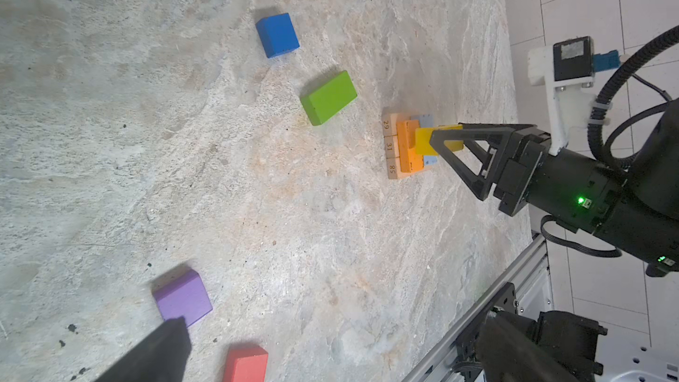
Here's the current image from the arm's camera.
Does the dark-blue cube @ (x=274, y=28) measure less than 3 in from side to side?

yes

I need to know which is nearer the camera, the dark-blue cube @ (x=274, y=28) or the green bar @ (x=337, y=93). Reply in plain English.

In the comparison between the dark-blue cube @ (x=274, y=28) and the green bar @ (x=337, y=93), the closer to the camera is the dark-blue cube.

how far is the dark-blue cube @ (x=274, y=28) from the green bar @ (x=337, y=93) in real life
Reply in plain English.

As the crow flies, the green bar @ (x=337, y=93) to the dark-blue cube @ (x=274, y=28) is 8.5 cm.

